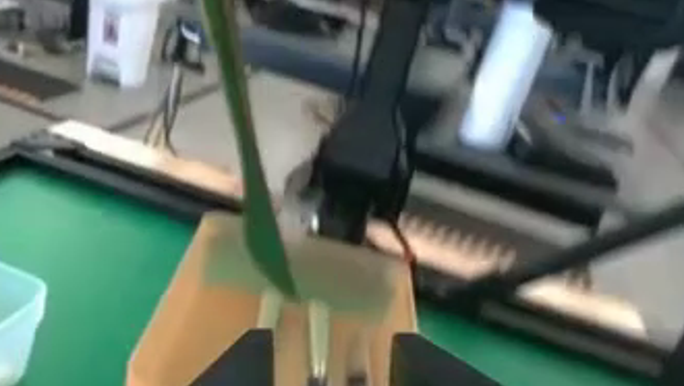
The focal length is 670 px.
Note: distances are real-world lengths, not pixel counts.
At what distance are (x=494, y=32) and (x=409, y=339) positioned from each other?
96.9 centimetres

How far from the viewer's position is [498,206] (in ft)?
3.392

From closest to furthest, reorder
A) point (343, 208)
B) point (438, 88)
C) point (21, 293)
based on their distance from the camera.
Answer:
point (21, 293) < point (343, 208) < point (438, 88)

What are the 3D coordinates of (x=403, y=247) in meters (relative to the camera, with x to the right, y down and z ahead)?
(0.064, 0.060, 0.730)

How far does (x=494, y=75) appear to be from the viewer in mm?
1022

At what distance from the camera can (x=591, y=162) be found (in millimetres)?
1073

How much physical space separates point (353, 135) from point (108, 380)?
0.309 metres

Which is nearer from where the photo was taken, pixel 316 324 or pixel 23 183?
pixel 316 324

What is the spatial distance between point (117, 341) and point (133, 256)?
0.435ft

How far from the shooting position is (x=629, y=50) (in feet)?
0.610

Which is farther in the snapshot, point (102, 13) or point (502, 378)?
point (102, 13)

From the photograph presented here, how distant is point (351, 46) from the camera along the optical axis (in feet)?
3.607

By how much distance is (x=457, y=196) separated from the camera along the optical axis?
1.032m

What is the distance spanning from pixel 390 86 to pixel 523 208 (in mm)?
488

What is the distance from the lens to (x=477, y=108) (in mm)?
1050

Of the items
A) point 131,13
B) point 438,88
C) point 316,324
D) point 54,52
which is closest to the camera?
point 316,324

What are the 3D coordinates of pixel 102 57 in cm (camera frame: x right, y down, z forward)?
(-134.9, -76.4, 371.7)

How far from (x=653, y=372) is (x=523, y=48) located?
0.495 metres

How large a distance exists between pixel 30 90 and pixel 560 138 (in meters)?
3.033

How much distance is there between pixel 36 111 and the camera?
319.1cm

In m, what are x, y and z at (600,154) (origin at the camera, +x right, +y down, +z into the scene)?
(0.426, -0.062, 1.174)

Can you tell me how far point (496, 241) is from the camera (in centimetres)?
95.9

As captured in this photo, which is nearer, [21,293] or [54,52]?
[21,293]
